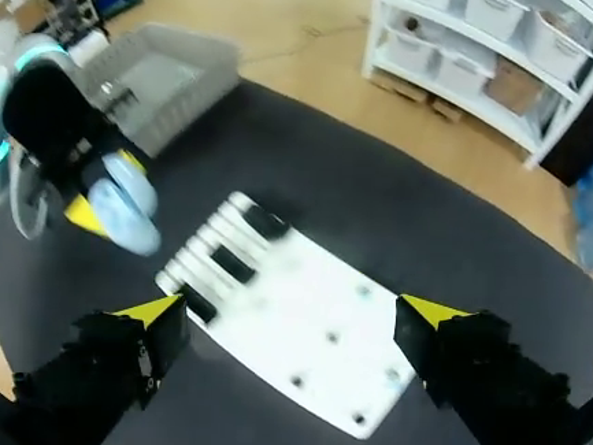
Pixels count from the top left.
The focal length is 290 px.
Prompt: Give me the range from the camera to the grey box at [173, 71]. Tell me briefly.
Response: From the lens, the grey box at [173, 71] is about 0.508 m away.

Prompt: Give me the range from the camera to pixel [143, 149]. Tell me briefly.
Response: From the lens, pixel [143, 149] is about 0.383 m away.

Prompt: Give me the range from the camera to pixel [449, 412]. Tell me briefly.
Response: From the lens, pixel [449, 412] is about 0.248 m away.

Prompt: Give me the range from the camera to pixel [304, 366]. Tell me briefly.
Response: From the lens, pixel [304, 366] is about 0.278 m away.

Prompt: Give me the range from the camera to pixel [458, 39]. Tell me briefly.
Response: From the lens, pixel [458, 39] is about 1.129 m away.

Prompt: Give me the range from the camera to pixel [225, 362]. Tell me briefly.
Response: From the lens, pixel [225, 362] is about 0.286 m away.

